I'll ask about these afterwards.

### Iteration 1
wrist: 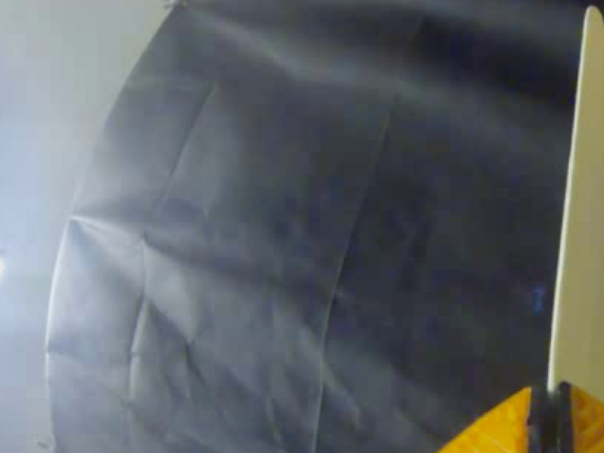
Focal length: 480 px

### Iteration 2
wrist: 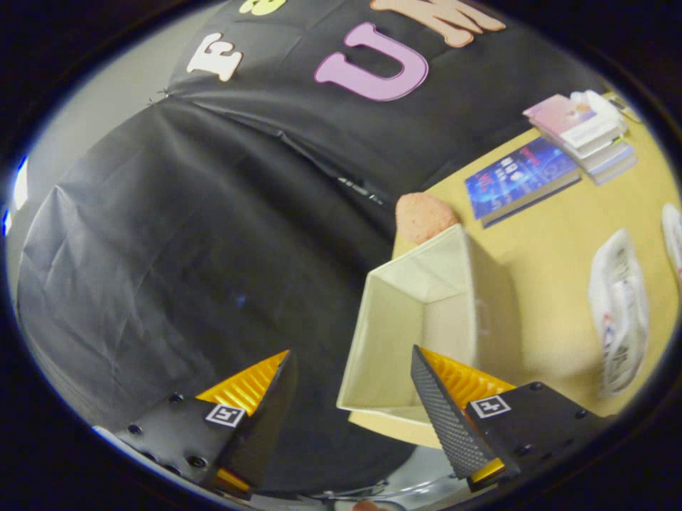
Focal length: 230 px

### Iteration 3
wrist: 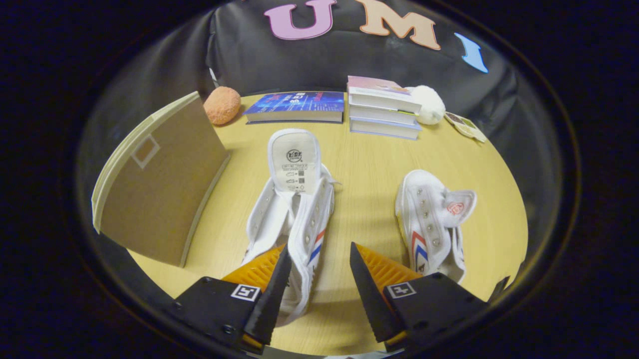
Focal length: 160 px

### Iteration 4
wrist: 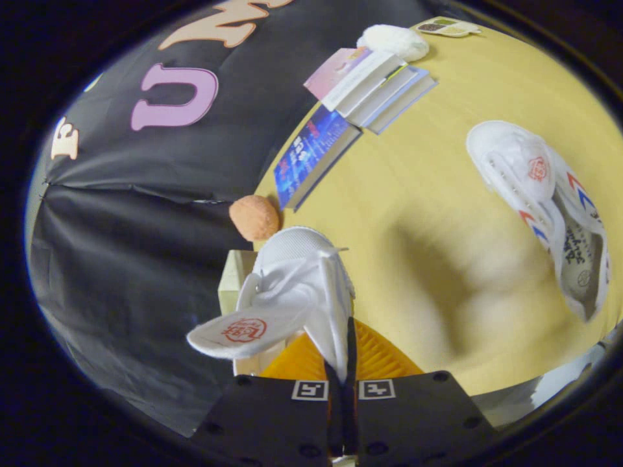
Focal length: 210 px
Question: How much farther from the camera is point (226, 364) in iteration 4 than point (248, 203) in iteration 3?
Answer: 321 millimeters

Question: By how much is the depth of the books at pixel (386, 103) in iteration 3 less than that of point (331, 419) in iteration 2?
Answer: 197 millimeters

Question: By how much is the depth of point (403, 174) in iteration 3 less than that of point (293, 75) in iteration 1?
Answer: 554 millimeters

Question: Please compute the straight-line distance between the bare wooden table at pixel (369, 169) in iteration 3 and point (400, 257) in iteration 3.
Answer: 167 millimeters

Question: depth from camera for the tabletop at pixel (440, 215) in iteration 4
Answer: 230 millimeters

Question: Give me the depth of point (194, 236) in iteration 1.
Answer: 790 millimeters

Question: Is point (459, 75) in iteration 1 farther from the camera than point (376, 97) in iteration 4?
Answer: yes

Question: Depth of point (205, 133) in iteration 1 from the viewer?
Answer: 856 millimeters

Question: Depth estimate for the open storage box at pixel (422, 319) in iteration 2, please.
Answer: 414 millimeters

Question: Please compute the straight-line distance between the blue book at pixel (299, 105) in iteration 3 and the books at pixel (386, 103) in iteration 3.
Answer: 208 millimeters

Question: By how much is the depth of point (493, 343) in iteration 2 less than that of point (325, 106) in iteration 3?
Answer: 166 millimeters

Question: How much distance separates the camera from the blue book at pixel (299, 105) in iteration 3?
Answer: 363 millimeters

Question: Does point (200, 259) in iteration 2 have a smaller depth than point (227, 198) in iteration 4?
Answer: yes

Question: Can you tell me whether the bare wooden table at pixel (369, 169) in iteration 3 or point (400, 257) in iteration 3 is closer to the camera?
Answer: point (400, 257) in iteration 3

